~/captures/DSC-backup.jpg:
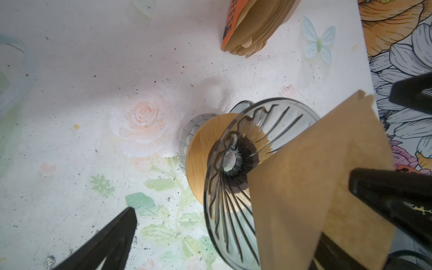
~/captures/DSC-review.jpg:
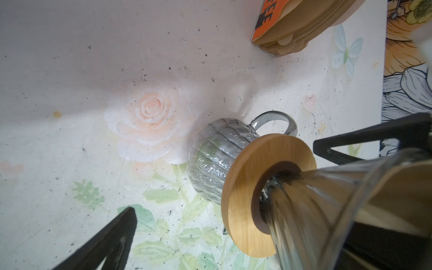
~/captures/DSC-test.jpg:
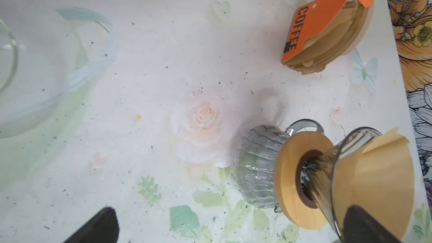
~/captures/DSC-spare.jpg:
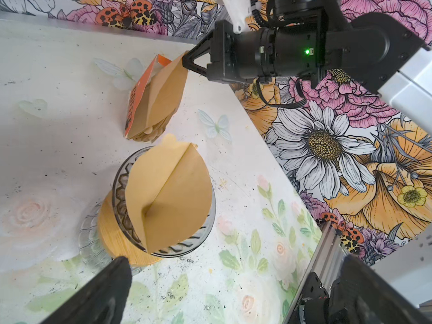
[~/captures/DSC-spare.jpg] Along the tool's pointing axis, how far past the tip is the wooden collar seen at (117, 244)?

Approximately 10.3 cm.

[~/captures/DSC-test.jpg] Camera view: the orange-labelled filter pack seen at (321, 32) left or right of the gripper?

Right.

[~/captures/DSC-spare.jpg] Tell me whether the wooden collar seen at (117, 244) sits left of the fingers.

Yes.

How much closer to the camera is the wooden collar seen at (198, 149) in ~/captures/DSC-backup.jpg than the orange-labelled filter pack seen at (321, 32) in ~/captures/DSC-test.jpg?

21.4 cm.

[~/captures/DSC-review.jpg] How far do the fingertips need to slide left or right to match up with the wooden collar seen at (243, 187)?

2.5 cm to the right.

